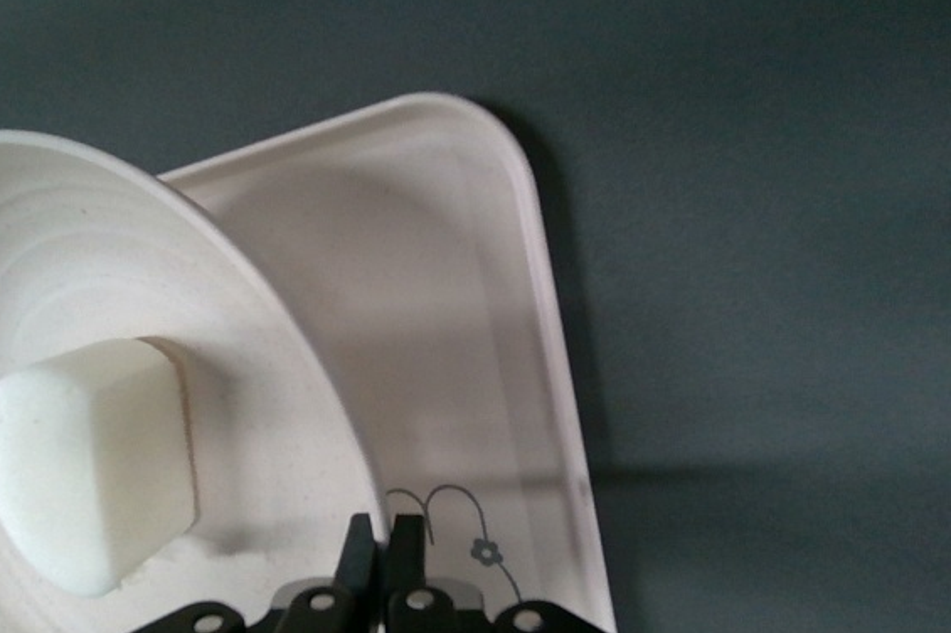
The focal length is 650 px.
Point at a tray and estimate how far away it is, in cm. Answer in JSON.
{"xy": [463, 332], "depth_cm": 20.6}
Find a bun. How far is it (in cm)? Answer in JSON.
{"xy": [90, 462], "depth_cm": 17.0}
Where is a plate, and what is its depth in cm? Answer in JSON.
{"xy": [61, 248], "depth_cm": 18.1}
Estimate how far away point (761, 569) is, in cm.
18.8
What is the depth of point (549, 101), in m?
0.189
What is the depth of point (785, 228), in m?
0.172
